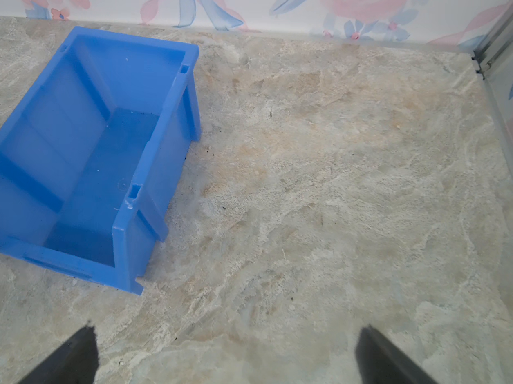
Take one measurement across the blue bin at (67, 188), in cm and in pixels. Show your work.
Physical size ≈ 24.4 cm
Opposite edges: (44, 266), (122, 34)
Size in the image = √((122 − 44)² + (266 − 34)²) = 245 px
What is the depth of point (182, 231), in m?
0.330
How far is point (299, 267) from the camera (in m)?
0.308
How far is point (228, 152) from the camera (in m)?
0.377
